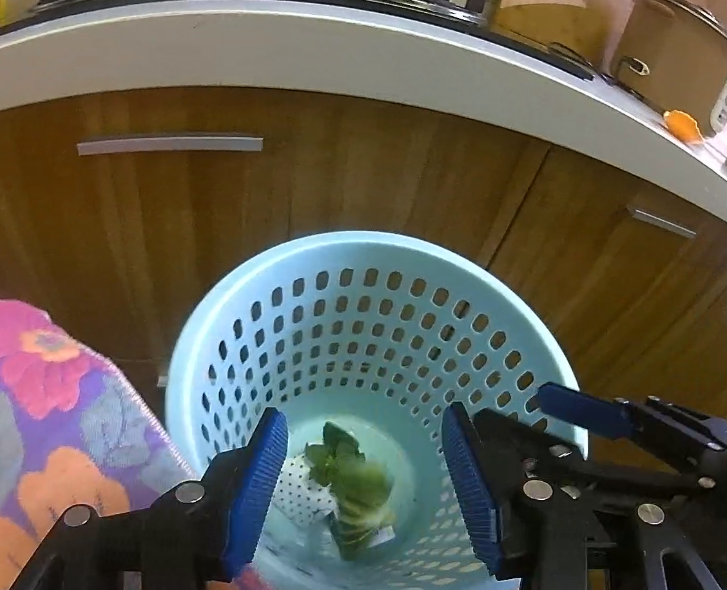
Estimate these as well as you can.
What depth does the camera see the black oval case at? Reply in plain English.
I don't see the black oval case anywhere in the frame.
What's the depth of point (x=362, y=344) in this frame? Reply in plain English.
Roughly 38.6 centimetres.
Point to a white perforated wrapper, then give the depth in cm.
(x=305, y=486), 36.3 centimetres
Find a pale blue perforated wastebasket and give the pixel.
(x=376, y=303)
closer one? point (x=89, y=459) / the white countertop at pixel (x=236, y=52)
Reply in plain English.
Point (x=89, y=459) is closer to the camera.
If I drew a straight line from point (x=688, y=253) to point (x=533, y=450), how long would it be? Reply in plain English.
Roughly 48.8 centimetres in a straight line.
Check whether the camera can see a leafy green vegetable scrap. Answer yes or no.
Yes
